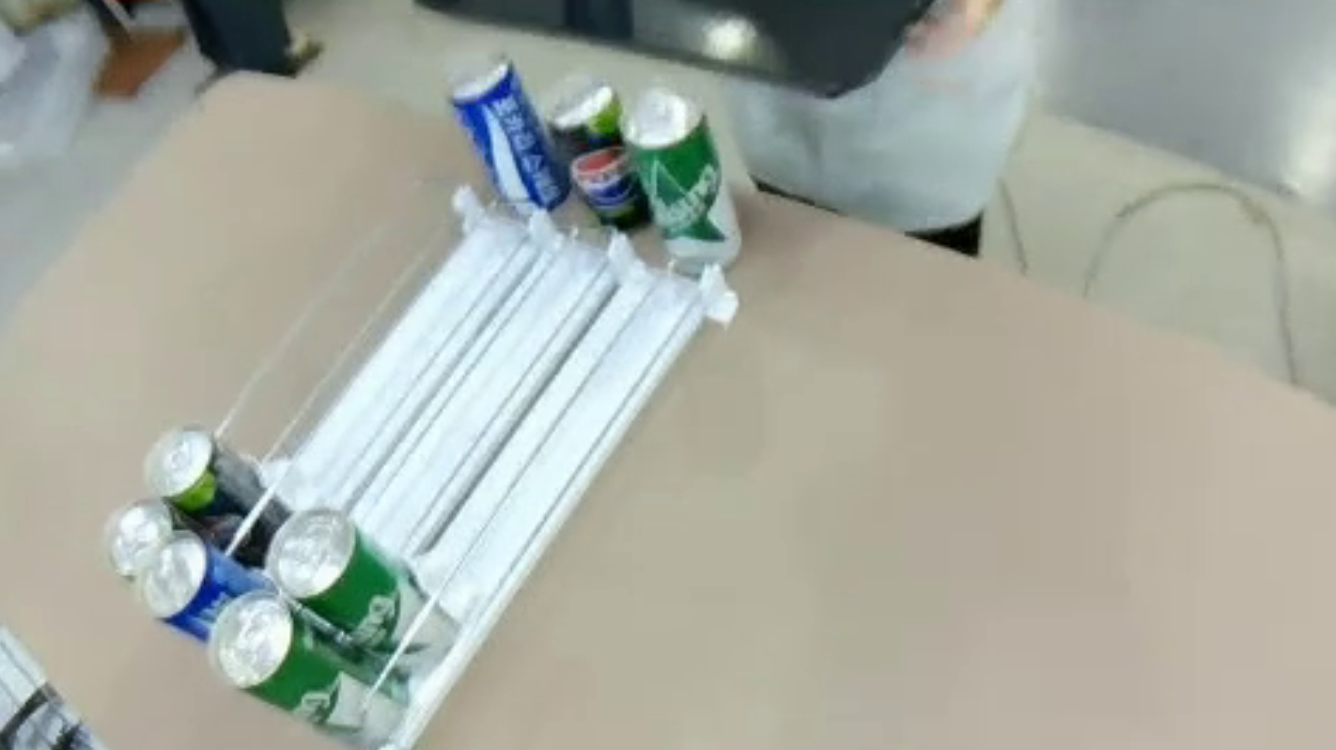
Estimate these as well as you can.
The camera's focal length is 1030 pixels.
Question: Am I right that the green can at (353, 585) is wider than 6.6 centimetres?
A) Yes
B) No
Answer: B)

